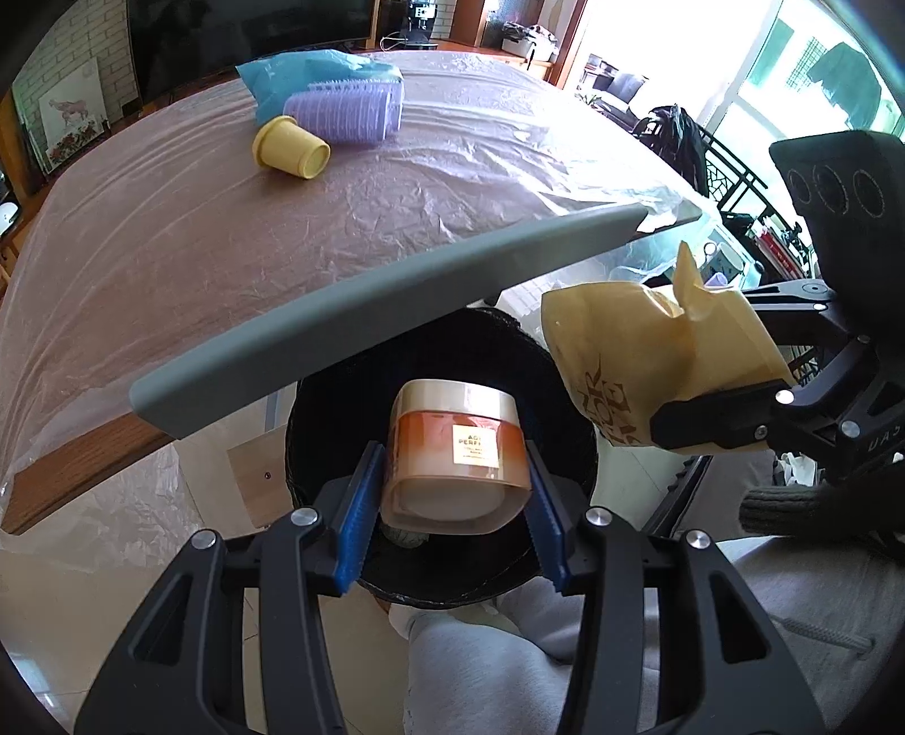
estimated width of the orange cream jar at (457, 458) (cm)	4.2
